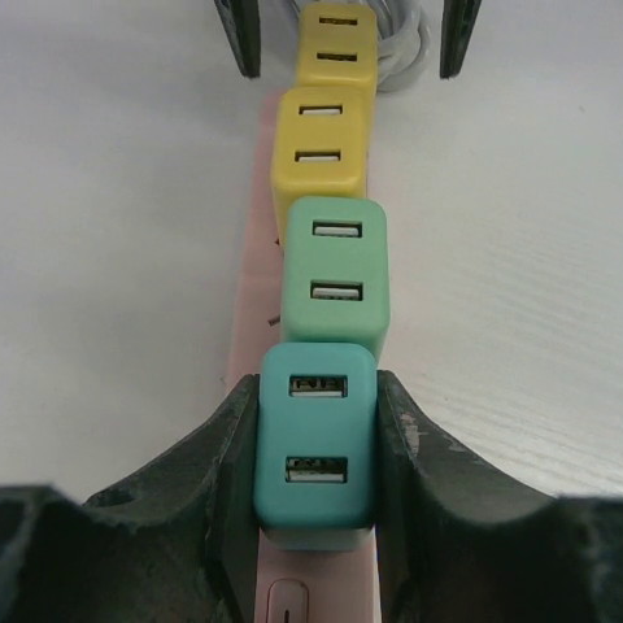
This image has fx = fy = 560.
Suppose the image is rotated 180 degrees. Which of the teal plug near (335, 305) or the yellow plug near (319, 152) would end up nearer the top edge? the teal plug
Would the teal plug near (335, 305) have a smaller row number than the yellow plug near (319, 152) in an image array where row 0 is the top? no
